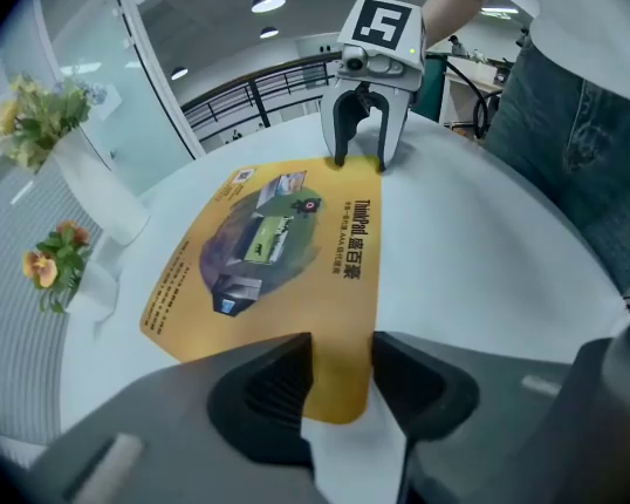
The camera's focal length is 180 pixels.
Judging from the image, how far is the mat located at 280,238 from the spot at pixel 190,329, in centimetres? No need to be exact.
Approx. 12 cm
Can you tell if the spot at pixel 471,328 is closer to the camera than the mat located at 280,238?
Yes
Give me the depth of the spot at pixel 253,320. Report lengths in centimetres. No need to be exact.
Approx. 13 cm
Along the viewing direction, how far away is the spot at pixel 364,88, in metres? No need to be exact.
Approx. 0.16 m
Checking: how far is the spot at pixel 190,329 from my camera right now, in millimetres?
Approx. 139 mm
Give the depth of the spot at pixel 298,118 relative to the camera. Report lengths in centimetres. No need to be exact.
Approx. 41 cm
